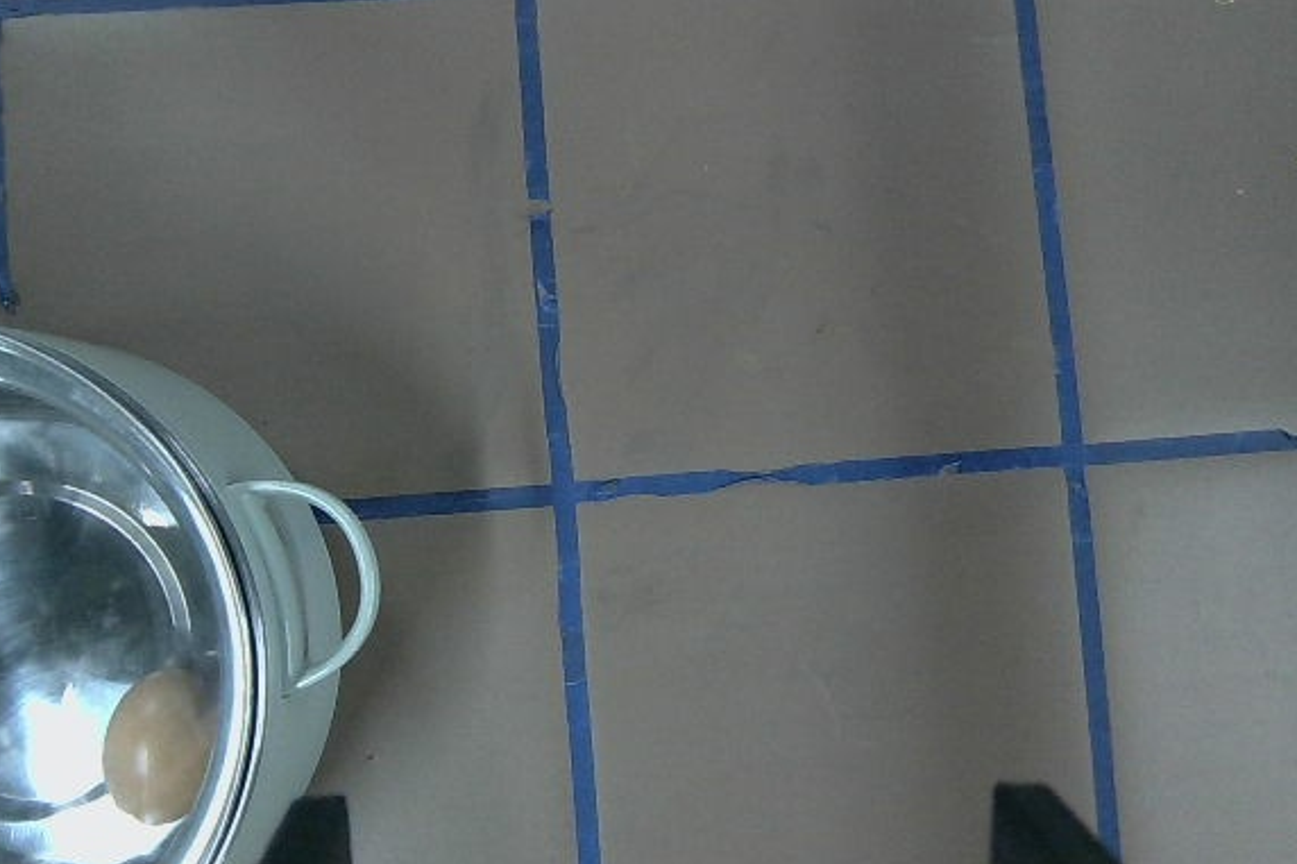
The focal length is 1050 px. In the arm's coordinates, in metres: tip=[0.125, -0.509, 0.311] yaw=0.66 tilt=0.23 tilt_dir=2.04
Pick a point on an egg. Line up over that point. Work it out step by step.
Egg: at (159, 733)
Going straight down, the gripper lands at: (586, 643)
Gap right in the picture: about -0.160 m
Gap up in the picture: about -0.023 m
Picture right, in the arm's axes = (cos(yaw), sin(yaw)) = (cos(0.66), sin(0.66)) = (0.790, 0.613)
Picture up, in the arm's axes = (-sin(yaw), cos(yaw)) = (-0.613, 0.790)
Move = gap right * picture right + gap up * picture up = -0.160 * (0.790, 0.613) + (-0.023) * (-0.613, 0.790) = (-0.112, -0.116) m
New position = tip + move = (0.125, -0.509) + (-0.112, -0.116) = (0.013, -0.625) m
Length of the move = sqrt((-0.112)^2 + (-0.116)^2) = 0.161 m
Lined up to begin with (within 0.02 m)? 0.161 >= 0.02, so no
